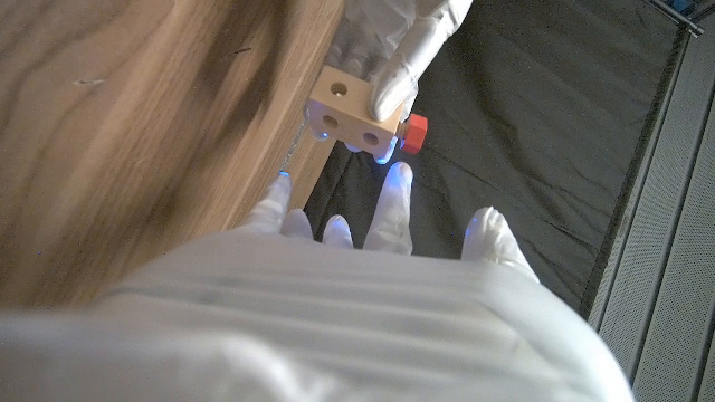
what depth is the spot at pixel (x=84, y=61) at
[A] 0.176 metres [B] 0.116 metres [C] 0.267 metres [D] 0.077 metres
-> [B] 0.116 metres
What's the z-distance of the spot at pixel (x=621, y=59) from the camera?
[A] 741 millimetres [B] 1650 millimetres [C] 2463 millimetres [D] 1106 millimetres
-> [A] 741 millimetres
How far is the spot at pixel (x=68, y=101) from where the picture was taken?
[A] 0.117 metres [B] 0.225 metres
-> [A] 0.117 metres
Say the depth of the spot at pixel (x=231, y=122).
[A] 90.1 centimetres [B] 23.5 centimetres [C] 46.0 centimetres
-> [B] 23.5 centimetres
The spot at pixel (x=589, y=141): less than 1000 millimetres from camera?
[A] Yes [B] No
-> [A] Yes
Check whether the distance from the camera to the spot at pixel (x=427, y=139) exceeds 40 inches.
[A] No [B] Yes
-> [A] No
